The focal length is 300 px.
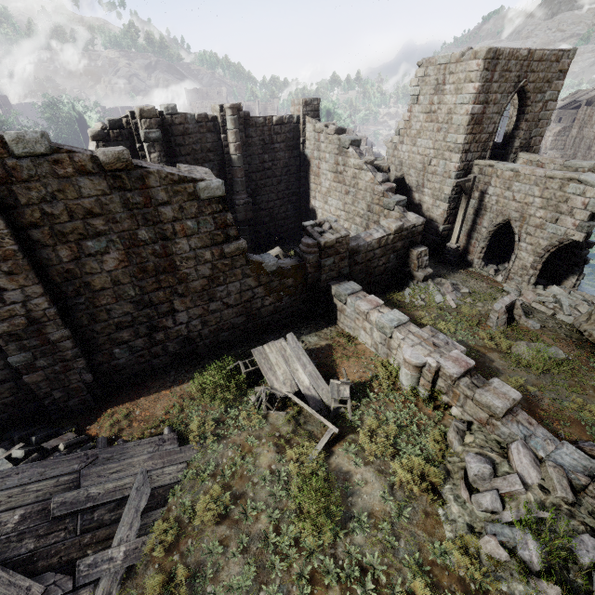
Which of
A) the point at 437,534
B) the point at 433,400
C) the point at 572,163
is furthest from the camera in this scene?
the point at 572,163

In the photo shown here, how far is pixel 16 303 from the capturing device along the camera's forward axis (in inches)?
270

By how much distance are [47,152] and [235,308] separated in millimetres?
6310

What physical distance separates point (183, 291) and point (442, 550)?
8.77 meters

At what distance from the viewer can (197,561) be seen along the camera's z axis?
560 centimetres

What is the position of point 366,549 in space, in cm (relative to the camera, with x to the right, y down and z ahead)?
(131, 477, 562)

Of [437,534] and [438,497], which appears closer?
[437,534]

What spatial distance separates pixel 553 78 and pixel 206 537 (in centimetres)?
2330

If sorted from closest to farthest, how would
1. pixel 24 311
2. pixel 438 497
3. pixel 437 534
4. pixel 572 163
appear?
pixel 437 534 < pixel 438 497 < pixel 24 311 < pixel 572 163

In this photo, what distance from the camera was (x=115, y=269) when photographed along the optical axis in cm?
798

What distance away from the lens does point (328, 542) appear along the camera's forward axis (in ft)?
18.6

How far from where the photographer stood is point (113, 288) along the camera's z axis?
818cm

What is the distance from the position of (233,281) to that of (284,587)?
302 inches

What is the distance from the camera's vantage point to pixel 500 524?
554 cm

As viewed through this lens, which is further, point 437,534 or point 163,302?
point 163,302

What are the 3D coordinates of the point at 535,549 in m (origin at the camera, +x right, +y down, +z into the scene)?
(3.98, 4.21, 4.96)

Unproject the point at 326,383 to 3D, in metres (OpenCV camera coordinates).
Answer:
(0.92, 2.70, 9.34)

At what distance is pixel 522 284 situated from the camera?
14.7 m

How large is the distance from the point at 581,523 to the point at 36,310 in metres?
12.1

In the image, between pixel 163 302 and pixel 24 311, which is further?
pixel 163 302

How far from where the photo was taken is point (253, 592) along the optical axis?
515 centimetres

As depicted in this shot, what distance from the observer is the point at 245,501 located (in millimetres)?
6473

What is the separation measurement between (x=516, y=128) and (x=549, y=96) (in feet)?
6.47
